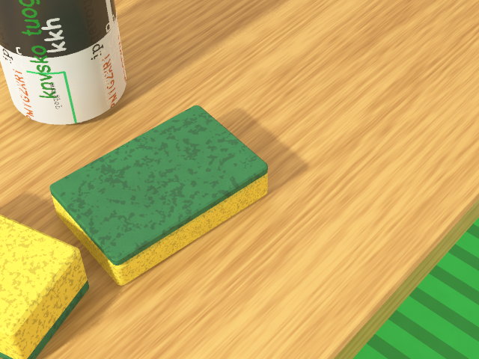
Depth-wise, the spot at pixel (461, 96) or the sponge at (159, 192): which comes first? The sponge at (159, 192).
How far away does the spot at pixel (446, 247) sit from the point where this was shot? 46.2 cm.
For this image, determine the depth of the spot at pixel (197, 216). 42.9 cm.
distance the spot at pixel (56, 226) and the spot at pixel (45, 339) 7.5 cm.
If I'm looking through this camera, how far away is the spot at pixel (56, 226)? 45.1 cm.
